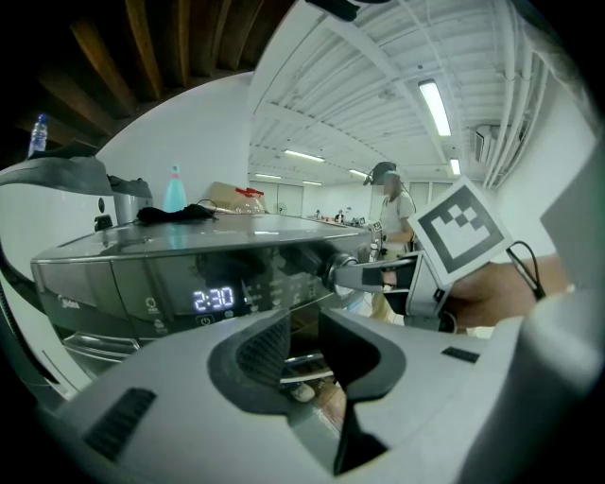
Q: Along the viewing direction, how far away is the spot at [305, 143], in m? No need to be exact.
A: Approx. 3.4 m.
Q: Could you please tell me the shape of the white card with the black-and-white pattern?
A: The patterned card is square.
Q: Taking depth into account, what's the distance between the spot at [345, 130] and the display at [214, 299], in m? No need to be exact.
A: Approx. 3.6 m.
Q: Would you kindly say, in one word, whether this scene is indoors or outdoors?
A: Indoors
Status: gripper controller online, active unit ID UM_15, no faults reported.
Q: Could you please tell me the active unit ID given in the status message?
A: The active unit ID is UM_15.
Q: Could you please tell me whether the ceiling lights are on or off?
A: The ceiling lights are on.
